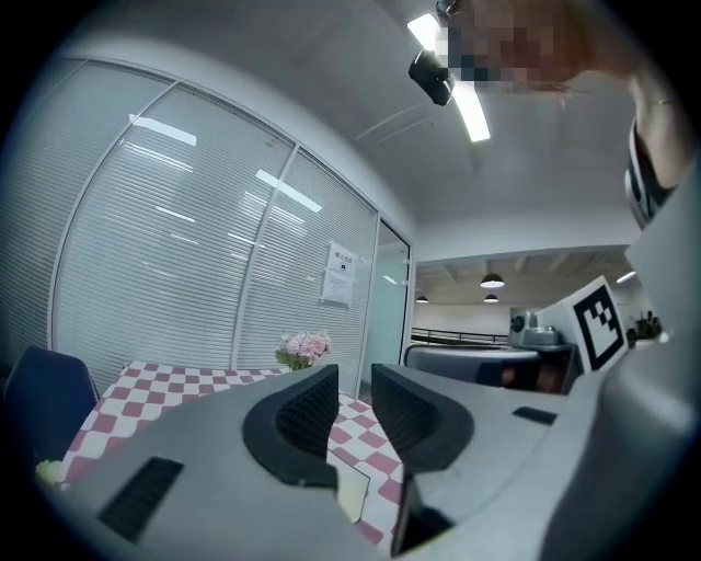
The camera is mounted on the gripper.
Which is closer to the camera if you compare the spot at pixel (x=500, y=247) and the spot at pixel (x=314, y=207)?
The spot at pixel (x=314, y=207) is closer.
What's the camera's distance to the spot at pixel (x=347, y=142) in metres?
1.52 m, roughly.
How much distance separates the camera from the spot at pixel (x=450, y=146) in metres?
Its depth is about 1.79 m.
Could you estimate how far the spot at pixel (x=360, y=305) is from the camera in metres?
About 1.54 m.
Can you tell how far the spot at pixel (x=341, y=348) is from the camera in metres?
The spot at pixel (x=341, y=348) sits about 1.33 m away.
